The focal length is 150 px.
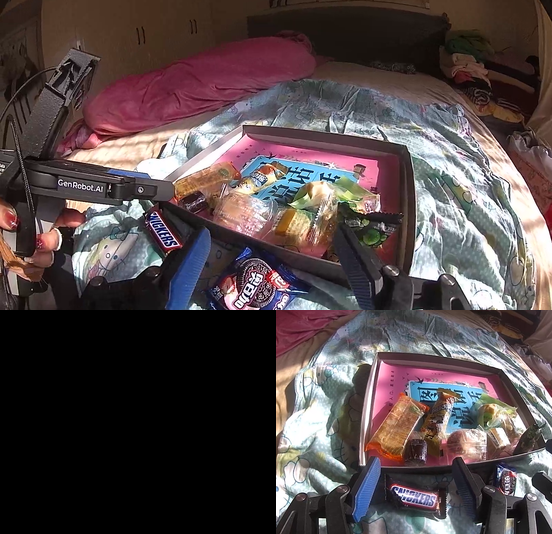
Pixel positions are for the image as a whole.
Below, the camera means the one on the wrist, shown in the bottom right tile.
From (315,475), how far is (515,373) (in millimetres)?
585

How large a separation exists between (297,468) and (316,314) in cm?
55.2

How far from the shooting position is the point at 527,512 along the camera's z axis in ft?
0.161

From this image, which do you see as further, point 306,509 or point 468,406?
point 468,406

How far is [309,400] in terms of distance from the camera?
20.5cm

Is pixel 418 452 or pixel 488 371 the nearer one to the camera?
pixel 418 452

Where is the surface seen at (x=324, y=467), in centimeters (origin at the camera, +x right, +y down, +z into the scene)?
(-10.6, 5.4, 15.0)

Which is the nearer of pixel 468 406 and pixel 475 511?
pixel 475 511

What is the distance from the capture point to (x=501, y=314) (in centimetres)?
112.1

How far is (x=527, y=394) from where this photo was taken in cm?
31.1

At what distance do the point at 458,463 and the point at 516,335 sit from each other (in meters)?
1.847

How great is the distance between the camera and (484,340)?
529mm

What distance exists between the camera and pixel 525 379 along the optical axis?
1.328 ft

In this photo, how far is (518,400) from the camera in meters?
0.272

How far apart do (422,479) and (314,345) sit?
0.462 meters

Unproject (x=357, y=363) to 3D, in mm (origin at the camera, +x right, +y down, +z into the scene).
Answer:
(-120, -124, 284)

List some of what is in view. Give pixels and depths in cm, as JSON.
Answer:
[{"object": "pink-lined box", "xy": [369, 409], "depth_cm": 21.4}]

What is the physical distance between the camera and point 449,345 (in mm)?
429
